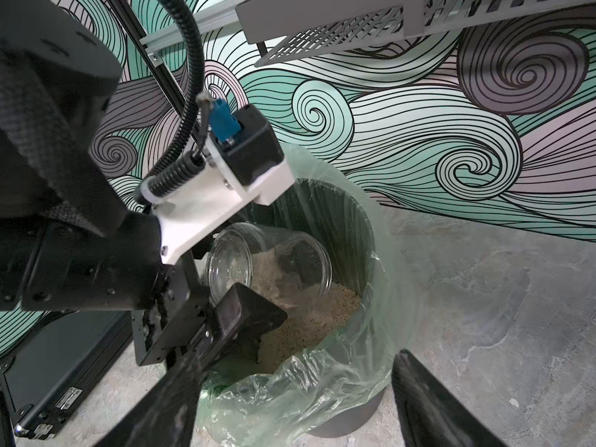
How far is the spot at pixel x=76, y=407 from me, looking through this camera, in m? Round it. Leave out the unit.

0.46

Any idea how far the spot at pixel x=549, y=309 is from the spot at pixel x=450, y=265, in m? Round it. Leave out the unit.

0.12

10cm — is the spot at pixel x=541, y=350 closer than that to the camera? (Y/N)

N

